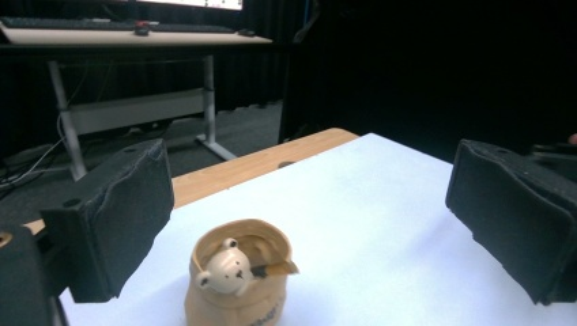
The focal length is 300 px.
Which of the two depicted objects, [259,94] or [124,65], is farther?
[259,94]

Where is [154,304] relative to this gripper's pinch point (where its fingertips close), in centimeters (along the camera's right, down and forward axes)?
(-12.7, 13.4, 15.9)

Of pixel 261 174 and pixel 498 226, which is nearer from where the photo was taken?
pixel 498 226

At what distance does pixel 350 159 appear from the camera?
564 millimetres

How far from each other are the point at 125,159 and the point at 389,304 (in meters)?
0.292

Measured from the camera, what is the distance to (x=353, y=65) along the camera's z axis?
4.600 feet

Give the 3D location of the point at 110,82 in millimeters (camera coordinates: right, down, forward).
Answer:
(-1015, -464, 1676)

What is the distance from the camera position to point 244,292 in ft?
0.662

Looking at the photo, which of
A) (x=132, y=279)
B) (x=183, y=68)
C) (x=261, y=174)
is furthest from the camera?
(x=183, y=68)

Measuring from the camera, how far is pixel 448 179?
528mm

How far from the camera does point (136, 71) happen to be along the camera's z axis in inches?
69.16

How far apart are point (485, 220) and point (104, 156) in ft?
6.660

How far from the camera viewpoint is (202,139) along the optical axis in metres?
2.029

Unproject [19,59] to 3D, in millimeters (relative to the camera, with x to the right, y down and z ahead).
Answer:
(-709, -275, 774)

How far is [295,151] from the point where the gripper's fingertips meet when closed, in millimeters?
510

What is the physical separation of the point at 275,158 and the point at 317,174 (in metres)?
0.110

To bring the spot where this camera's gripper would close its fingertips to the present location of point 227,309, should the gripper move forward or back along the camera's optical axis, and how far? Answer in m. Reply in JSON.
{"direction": "forward", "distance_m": 0.098}

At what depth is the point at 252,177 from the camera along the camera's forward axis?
0.509 m

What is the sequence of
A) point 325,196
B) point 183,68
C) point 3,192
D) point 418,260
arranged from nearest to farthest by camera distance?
point 418,260
point 325,196
point 3,192
point 183,68

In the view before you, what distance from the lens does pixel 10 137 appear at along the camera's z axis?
63.17 inches

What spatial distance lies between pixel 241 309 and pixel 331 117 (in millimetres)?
1461

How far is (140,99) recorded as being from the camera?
5.261 feet

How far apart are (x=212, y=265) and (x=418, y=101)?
1.163 metres

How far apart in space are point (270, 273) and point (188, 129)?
215.0cm

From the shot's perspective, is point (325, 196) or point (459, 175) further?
point (325, 196)

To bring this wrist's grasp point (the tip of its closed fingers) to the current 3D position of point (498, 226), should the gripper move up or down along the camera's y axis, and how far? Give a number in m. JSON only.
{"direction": "down", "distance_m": 0.021}

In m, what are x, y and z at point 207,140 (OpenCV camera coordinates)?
(-0.541, -0.152, 1.973)
